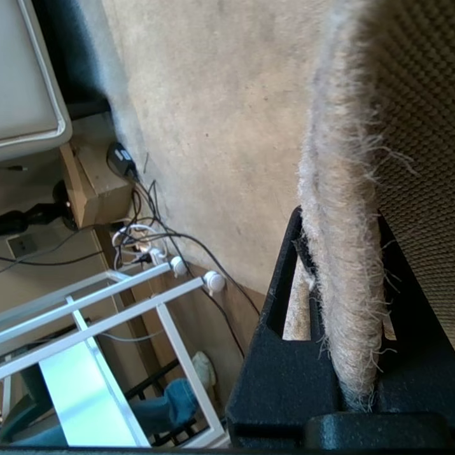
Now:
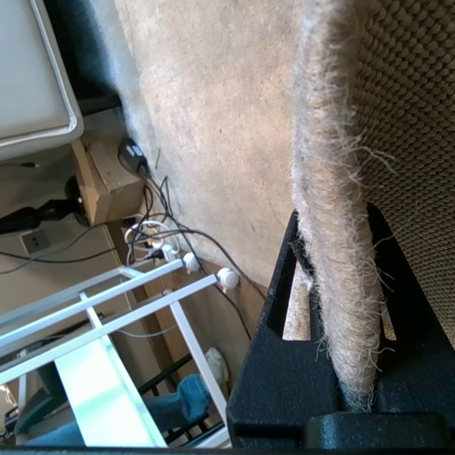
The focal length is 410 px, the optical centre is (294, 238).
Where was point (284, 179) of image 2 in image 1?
[270, 181]
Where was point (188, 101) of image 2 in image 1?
[175, 106]
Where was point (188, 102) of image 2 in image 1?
[176, 107]
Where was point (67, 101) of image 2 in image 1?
[56, 105]
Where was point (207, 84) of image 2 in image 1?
[194, 90]
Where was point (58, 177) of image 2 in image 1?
[46, 181]
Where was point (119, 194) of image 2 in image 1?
[107, 198]
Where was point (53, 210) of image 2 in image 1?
[40, 214]
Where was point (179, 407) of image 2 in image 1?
[166, 411]
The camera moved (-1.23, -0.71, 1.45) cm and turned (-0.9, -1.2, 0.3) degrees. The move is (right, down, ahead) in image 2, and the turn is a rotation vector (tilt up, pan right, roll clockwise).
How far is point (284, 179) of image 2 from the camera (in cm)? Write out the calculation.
Same point in image 1: (270, 181)
Lens distortion: small
Corrected for the turn = (270, 181) rotated by (0.9, 1.2, -0.3) degrees = (278, 175)
Disparity in x = 278 − 284 = -6 px, too small to triangulate
Estimated depth ≈ 65.5 cm
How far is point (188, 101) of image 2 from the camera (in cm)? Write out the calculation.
Same point in image 1: (175, 106)
Lens distortion: small
Corrected for the turn = (175, 106) rotated by (0.9, 1.2, -0.3) degrees = (183, 100)
Disparity in x = 183 − 188 = -5 px, too small to triangulate
Estimated depth ≈ 83.5 cm
